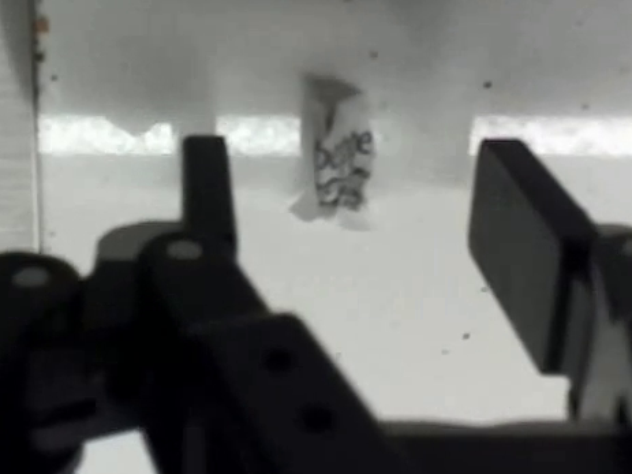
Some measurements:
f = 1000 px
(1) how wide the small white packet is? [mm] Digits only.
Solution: 14
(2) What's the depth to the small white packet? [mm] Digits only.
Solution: 181
